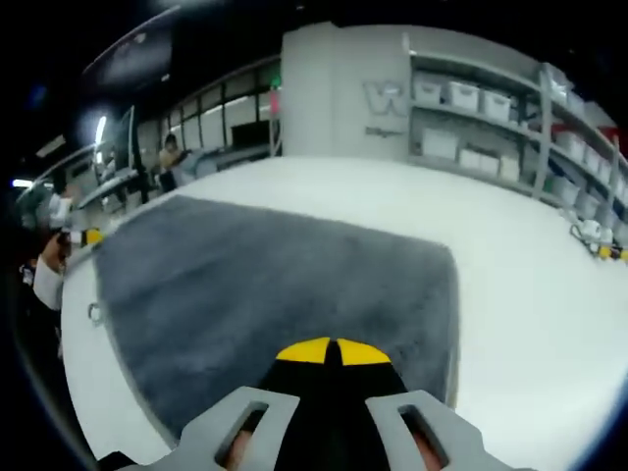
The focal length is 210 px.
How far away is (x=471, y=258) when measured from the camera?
228 mm

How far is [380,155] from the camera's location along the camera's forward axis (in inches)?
94.45

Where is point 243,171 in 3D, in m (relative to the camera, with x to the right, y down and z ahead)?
(-0.339, -0.301, 0.771)

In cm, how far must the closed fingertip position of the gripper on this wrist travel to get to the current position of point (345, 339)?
1.6

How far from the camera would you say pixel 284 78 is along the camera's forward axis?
211.9cm

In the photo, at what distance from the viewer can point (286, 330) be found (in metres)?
0.144

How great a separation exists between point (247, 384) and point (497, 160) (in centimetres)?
255.3

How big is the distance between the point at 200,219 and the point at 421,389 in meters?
0.404

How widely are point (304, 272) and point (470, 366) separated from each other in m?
0.175

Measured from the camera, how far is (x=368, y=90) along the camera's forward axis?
2.025 meters

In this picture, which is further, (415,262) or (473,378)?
(415,262)

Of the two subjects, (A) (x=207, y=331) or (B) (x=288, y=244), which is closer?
(A) (x=207, y=331)

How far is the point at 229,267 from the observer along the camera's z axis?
214 millimetres

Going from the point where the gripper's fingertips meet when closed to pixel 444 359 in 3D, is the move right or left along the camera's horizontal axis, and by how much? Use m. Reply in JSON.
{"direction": "right", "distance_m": 0.074}

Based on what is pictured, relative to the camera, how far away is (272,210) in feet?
1.180

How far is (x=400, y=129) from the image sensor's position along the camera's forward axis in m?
2.134

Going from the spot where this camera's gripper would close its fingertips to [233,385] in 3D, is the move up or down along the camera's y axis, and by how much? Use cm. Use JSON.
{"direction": "down", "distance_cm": 2.9}

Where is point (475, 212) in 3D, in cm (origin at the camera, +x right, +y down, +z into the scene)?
(33.5, -7.2, 38.0)

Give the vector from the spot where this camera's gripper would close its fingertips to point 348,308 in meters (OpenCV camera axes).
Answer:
(0.007, -0.003, 0.037)

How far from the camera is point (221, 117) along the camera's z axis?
342.6 cm

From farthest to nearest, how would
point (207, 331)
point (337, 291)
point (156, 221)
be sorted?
point (156, 221)
point (337, 291)
point (207, 331)

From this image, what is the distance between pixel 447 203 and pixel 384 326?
1.297ft

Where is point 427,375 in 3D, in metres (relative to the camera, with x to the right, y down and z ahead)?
(0.066, 0.085, 0.105)

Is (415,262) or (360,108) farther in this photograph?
(360,108)

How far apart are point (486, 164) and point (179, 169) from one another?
357.2 centimetres

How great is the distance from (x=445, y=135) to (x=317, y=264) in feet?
7.238

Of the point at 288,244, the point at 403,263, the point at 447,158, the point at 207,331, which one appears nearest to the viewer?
the point at 207,331
